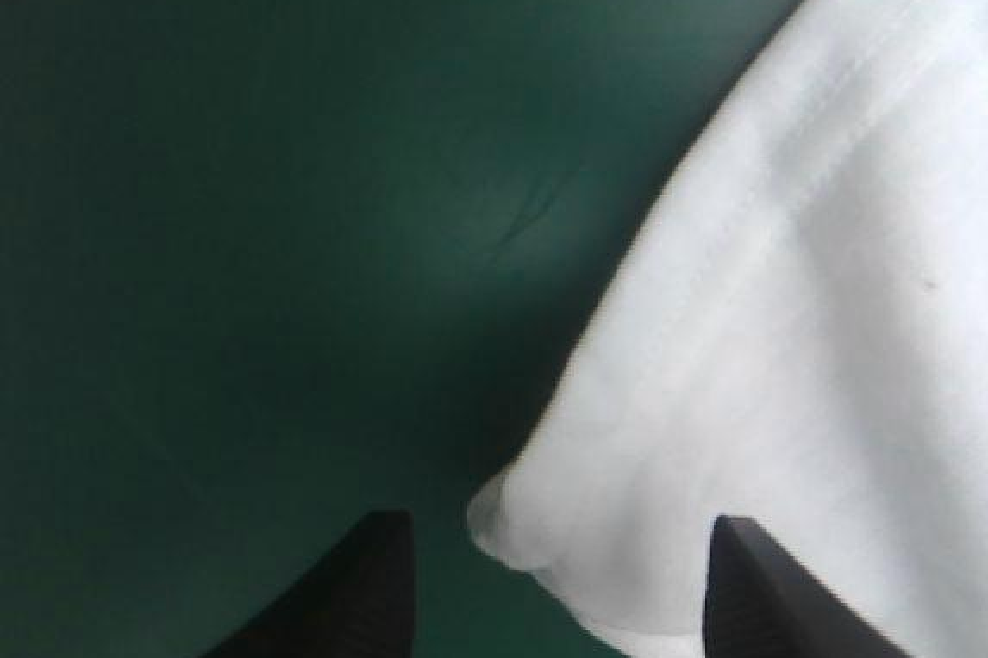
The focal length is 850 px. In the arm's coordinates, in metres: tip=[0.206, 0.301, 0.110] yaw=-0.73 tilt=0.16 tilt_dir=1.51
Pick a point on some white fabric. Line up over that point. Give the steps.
White fabric: at (840, 348)
Spot straight below the gripper: (569, 517)
Error right in the picture ~ 0.042 m
Error up in the picture ~ 0.030 m
Picture right, in the arm's axes = (cos(yaw), sin(yaw)) = (cos(-0.73), sin(-0.73)) = (0.745, -0.667)
Picture up, in the arm's axes = (-sin(yaw), cos(yaw)) = (0.667, 0.745)
Move = error right * picture right + error up * picture up = 0.042 * (0.745, -0.667) + 0.030 * (0.667, 0.745) = (0.051, -0.006) m
Target = tip + move = (0.206, 0.301) + (0.051, -0.006) = (0.257, 0.295) m
Length of the move = sqrt(0.051**2 + (-0.006)**2) = 0.051 m
Lined up to begin with (within 0.02 m)? 0.051 >= 0.02, so no
